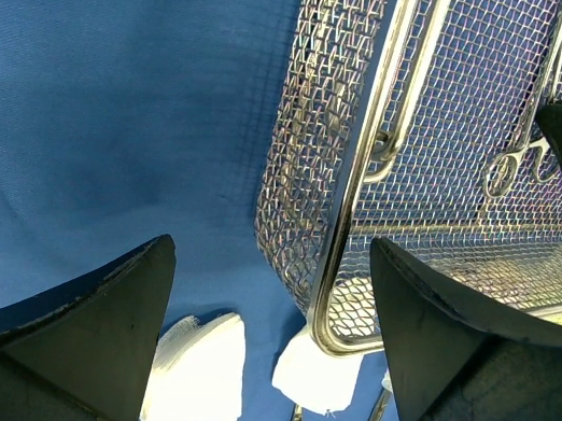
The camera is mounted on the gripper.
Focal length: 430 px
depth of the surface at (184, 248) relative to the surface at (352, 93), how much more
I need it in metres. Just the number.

0.071

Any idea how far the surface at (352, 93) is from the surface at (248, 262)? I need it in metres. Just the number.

0.111

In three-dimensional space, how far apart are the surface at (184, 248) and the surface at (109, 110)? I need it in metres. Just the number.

0.066

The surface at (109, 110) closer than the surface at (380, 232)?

Yep

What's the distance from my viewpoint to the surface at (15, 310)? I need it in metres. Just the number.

0.084

